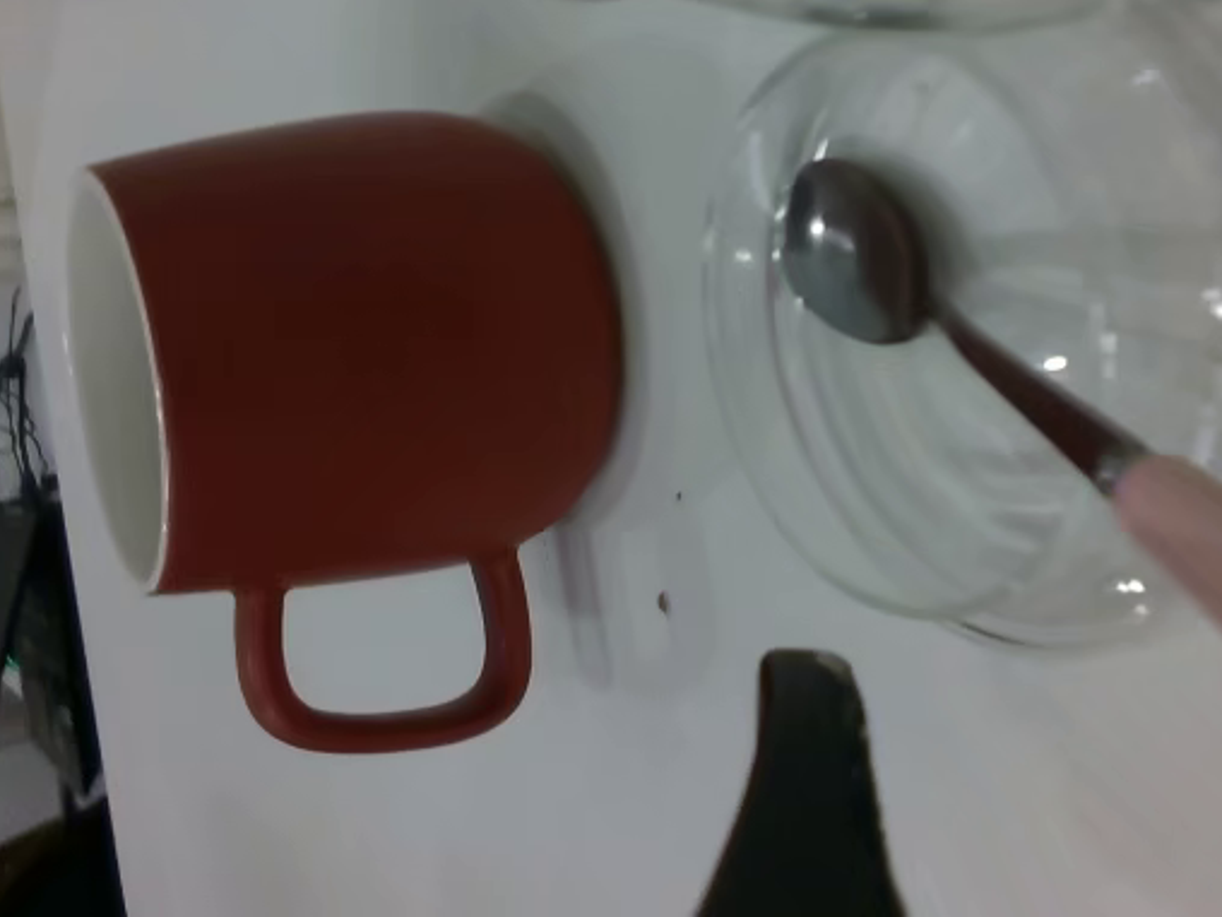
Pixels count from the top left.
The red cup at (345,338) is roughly 108 mm across.
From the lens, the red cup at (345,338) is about 250 mm away.
